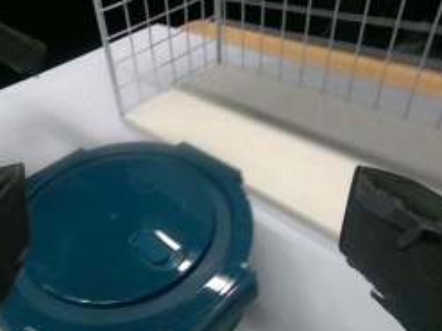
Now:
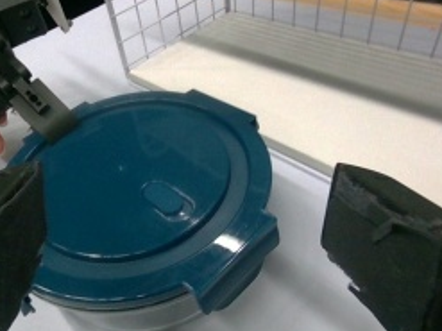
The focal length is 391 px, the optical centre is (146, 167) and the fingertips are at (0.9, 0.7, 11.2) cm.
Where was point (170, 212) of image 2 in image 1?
[158, 261]
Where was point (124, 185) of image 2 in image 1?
[114, 233]
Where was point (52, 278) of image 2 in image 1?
[42, 321]
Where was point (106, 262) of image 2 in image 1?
[94, 307]
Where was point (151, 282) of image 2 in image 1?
[136, 329]
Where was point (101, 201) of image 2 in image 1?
[92, 247]
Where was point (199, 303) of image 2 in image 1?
out of view
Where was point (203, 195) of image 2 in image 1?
[189, 245]
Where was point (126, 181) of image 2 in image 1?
[116, 229]
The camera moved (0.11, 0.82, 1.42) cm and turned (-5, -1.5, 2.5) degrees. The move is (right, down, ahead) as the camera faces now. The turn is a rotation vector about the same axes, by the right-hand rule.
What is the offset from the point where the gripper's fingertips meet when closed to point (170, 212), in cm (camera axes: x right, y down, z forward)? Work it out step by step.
Same point in image 1: (158, 261)
Lens distortion: small
With the camera's turn undone = (158, 261) rotated by (5, 1.5, -2.5) degrees = (171, 225)
Parallax in y = 225 − 212 = 13 px
Pixels from centre = 225 − 167 = 58 px
Depth = (focal length × move down − pixels from centre × move ahead) / parallax = (391 × 0.82 − 58 × 1.42) / 13 = (320.62 − 82.36) / 13 = 238.26 / 13 = 18.3 cm
Right of the camera = (x − centre x) × depth / focal length = (170 − 146) × 18.3 / 391 = 1.1 cm
Down from the camera = (y − centre y) × depth / focal length = (212 − 167) × 18.3 / 391 = 2.1 cm
From the fingertips = (right, down, depth) − fingertips = (1.1, 2.1, 18.3) − (0.9, 0.7, 11.2) = (0.2, 1.4, 7.1) cm
Is that point where the fingertips would close? no
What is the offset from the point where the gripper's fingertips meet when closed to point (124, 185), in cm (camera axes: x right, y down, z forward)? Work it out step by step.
Same point in image 1: (114, 233)
Lens distortion: small, but the parallax is too slight for a reliable depth
Estimated depth ≈ 19.5 cm
Right of the camera = (x − centre x) × depth / focal length = (124 − 146) × 19.5 / 391 = -1.1 cm
Down from the camera = (y − centre y) × depth / focal length = (185 − 167) × 19.5 / 391 = 0.9 cm
From the fingertips = (right, down, depth) − fingertips = (-1.1, 0.9, 19.5) − (0.9, 0.7, 11.2) = (-2.0, 0.2, 8.3) cm
Is that point where the fingertips would close? no
